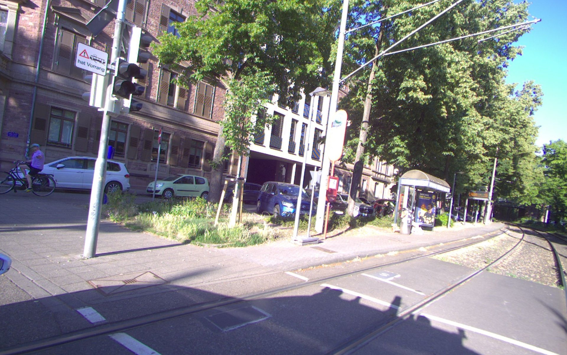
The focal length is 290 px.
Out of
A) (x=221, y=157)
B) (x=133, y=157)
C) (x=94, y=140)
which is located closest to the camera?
(x=221, y=157)

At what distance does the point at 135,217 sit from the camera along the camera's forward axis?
8.22 m

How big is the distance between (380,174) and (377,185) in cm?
177

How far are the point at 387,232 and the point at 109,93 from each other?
11.7m

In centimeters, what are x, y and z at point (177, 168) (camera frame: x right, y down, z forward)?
(-746, -116, 2033)

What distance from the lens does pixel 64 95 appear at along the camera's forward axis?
1527 centimetres

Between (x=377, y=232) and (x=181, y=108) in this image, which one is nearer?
(x=377, y=232)

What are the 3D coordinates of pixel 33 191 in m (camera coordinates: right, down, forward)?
(-8.56, 0.19, 9.93)

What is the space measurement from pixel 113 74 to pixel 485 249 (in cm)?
1653

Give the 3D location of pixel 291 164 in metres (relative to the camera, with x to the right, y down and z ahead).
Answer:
(0.82, -2.32, 33.03)

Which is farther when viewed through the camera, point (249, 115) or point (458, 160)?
point (458, 160)

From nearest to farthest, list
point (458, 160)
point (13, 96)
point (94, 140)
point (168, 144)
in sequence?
1. point (13, 96)
2. point (94, 140)
3. point (168, 144)
4. point (458, 160)

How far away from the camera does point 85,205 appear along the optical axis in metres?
9.03

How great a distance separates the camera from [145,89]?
4753 mm

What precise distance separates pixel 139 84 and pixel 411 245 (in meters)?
9.19

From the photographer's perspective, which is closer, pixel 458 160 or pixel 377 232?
pixel 377 232

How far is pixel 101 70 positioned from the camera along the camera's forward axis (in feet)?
14.2

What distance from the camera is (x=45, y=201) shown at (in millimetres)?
8849

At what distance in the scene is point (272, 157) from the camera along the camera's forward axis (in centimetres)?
2939

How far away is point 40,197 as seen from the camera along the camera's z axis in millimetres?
9406

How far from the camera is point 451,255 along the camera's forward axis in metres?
10.8

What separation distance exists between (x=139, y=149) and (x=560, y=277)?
2073 cm

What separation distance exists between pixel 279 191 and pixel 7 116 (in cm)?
1373
